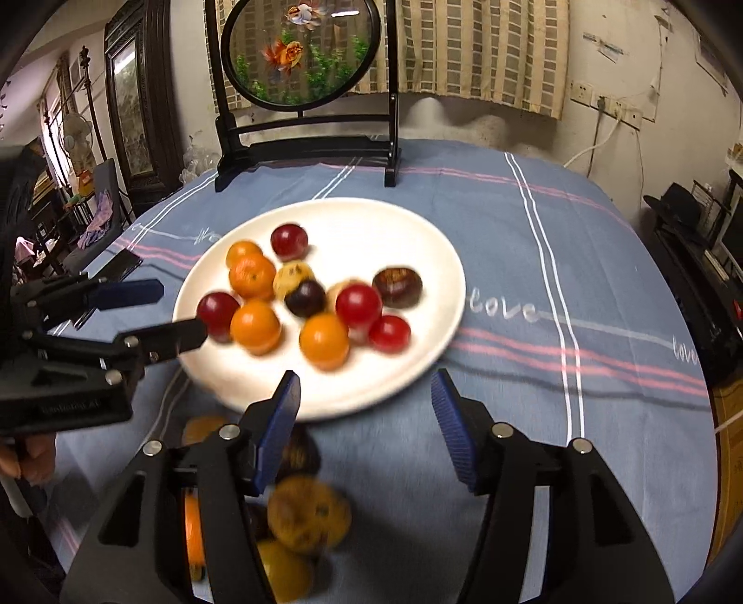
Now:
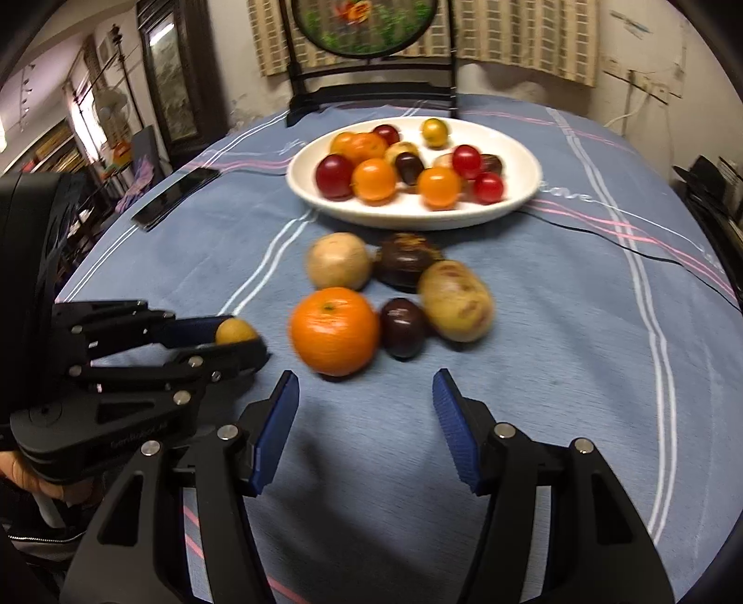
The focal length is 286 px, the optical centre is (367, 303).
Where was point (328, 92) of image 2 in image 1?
[260, 148]
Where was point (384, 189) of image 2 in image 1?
[265, 339]
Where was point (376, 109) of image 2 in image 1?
[307, 170]
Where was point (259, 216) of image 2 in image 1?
hidden
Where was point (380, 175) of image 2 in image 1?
[257, 328]
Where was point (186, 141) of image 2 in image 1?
[143, 178]
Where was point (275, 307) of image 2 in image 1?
hidden
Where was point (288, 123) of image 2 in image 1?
[217, 188]
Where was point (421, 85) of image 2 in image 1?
[358, 139]
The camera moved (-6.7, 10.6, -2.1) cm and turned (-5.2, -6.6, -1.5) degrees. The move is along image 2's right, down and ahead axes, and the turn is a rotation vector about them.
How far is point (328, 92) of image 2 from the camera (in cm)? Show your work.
Match in image 1: (260, 148)
Lens distortion: too large to triangulate
Depth by eye ≈ 50.1 cm
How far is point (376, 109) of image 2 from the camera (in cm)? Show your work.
Match in image 1: (307, 170)
Lens distortion: too large to triangulate
Depth by eye ≈ 48.8 cm
